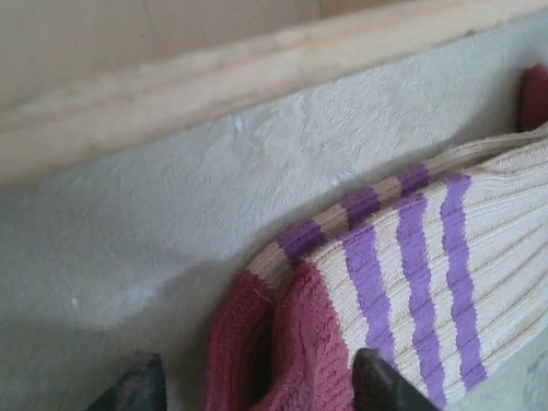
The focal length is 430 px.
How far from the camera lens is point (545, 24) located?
0.560ft

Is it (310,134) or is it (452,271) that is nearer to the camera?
(310,134)

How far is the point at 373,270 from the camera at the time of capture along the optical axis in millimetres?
119

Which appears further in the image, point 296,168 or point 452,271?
point 452,271

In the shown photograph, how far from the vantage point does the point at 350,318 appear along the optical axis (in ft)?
0.379

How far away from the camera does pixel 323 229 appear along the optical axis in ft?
0.372

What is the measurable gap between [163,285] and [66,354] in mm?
24

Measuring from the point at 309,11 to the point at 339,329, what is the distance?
0.080 metres

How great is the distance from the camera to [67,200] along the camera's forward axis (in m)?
0.079

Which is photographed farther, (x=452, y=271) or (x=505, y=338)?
(x=505, y=338)

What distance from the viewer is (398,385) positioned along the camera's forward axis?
0.244 ft

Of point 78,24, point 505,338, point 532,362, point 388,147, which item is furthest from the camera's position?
point 532,362

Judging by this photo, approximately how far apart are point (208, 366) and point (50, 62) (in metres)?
0.070

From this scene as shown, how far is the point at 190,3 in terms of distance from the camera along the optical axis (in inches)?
3.39

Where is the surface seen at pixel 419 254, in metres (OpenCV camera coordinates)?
(0.044, 0.015, 0.130)

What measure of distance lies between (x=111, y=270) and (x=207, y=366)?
0.104 feet

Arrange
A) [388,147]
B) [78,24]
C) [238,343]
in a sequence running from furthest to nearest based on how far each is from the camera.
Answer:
[388,147], [238,343], [78,24]

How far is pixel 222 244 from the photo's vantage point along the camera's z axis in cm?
10.1

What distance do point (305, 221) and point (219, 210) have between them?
2.6 cm

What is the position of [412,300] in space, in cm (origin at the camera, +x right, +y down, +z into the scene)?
(4.3, 2.9, 13.2)

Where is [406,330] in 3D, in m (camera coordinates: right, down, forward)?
(0.041, 0.039, 0.133)

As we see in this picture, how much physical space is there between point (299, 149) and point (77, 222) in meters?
0.056

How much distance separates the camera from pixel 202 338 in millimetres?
101
